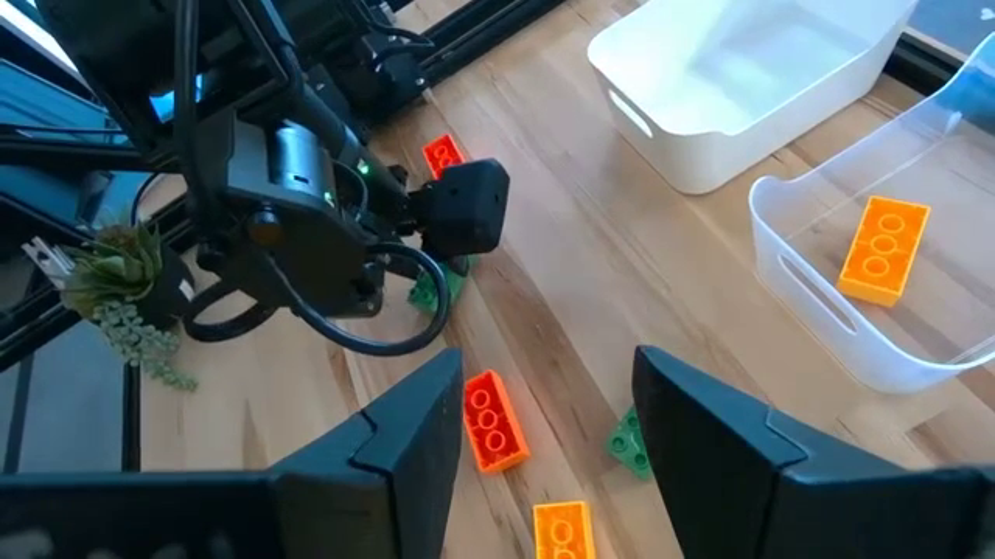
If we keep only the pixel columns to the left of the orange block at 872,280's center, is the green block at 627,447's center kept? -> yes
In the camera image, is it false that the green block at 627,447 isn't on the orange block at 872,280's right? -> no
